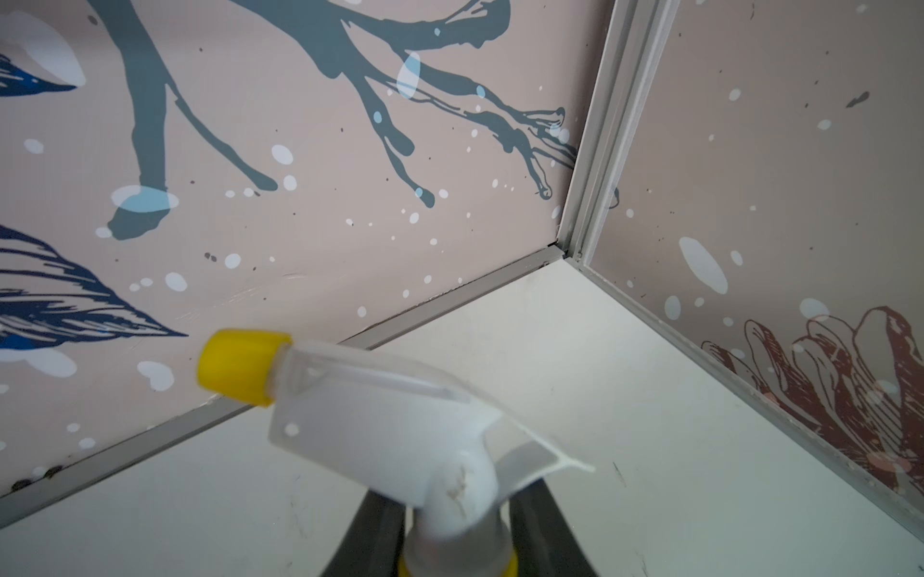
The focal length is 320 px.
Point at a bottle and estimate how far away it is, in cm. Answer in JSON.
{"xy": [335, 393], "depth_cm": 6.7}
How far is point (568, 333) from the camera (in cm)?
32.6
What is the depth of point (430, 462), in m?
0.07
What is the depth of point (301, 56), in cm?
21.9
